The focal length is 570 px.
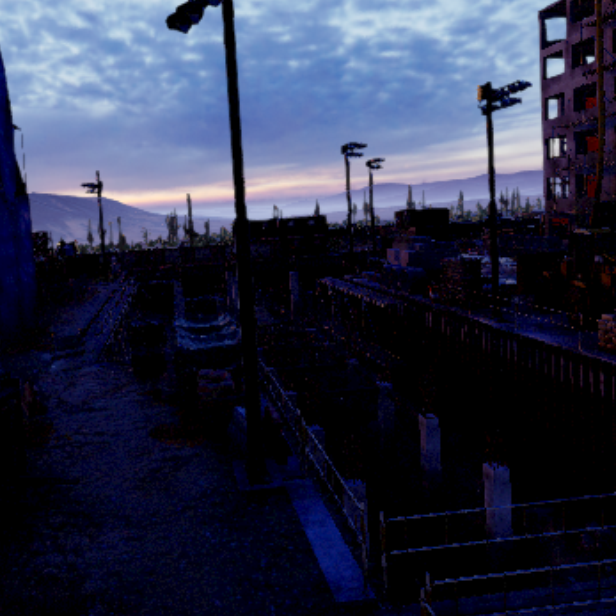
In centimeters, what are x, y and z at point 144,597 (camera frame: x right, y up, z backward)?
(-265, -453, -916)

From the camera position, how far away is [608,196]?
54.0m

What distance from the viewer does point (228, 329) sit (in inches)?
854

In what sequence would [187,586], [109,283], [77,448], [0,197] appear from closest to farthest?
1. [187,586]
2. [77,448]
3. [0,197]
4. [109,283]

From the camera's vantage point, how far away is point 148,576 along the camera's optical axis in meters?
9.67

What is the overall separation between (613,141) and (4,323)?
50811 mm

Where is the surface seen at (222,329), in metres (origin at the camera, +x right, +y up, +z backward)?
(-3.42, -0.77, -21.84)

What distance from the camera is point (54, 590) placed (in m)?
9.19

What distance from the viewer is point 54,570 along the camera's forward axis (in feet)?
31.9

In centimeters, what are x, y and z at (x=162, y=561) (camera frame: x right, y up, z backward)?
(-261, -437, -1007)

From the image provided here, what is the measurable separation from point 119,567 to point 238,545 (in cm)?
211

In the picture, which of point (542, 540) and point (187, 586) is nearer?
point (187, 586)

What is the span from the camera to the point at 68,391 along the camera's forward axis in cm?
1965

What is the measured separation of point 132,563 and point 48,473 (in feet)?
15.4

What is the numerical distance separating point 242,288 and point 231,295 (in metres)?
41.3

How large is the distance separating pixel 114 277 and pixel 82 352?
34189mm

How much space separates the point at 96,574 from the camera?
967 cm

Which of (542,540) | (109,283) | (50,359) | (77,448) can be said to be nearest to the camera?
(77,448)

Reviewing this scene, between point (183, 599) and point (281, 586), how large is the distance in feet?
5.10

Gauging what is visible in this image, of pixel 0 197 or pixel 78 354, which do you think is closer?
pixel 78 354

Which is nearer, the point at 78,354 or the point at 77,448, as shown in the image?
the point at 77,448

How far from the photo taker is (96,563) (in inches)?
392

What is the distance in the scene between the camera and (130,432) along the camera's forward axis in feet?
52.7
